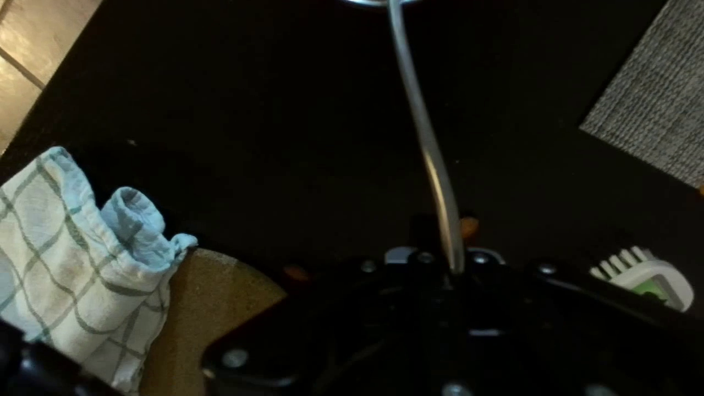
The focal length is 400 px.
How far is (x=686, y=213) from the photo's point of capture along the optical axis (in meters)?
0.23

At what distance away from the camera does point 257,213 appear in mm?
253

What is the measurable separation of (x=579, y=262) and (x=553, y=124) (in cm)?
9.2

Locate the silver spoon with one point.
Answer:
[435,164]

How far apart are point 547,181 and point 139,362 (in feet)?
0.93

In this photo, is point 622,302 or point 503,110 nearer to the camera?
point 622,302

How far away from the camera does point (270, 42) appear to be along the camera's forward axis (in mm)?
213

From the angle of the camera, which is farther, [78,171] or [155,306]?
[155,306]

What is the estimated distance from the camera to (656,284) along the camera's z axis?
0.22 metres

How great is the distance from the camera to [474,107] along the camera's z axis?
219 millimetres

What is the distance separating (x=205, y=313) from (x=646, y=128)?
0.955ft

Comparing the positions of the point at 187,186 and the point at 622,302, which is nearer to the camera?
the point at 622,302

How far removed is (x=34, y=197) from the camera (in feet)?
0.78

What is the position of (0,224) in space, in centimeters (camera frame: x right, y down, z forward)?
(-22.2, 1.6, 25.4)

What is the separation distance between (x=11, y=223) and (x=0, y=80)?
0.280ft

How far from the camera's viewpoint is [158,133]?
23.7 cm

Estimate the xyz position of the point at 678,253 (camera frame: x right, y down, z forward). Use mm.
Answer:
(197, 33, 245)

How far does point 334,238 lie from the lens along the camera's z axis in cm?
25.6
